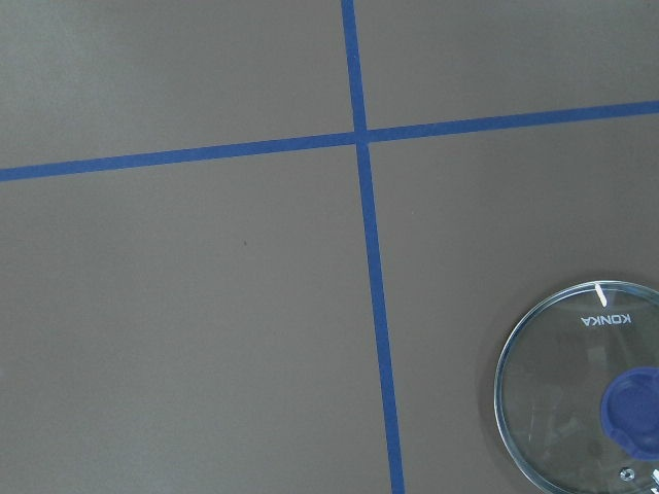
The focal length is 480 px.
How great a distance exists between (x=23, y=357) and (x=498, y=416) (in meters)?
0.376

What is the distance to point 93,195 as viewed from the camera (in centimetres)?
38.3

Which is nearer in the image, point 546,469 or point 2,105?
point 546,469

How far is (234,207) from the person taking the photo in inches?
14.96

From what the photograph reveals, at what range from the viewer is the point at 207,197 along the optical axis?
0.381 m

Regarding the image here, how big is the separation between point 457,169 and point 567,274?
0.119 metres

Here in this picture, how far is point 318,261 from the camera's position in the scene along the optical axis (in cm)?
37.7

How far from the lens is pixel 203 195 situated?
1.249ft

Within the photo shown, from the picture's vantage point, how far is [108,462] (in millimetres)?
378

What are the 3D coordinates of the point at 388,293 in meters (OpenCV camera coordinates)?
(0.047, 0.035, 0.376)

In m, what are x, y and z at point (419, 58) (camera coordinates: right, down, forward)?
(0.072, -0.152, 0.380)

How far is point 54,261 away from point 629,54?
48.6cm

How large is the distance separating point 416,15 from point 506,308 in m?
0.242

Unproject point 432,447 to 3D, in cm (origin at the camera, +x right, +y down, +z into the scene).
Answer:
(8.1, 15.4, 37.2)

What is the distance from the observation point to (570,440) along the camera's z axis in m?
0.365

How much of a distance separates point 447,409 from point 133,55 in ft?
1.236

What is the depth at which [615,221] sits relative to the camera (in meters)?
0.373

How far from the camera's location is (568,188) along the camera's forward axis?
0.374m

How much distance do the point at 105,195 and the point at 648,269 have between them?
0.432 meters
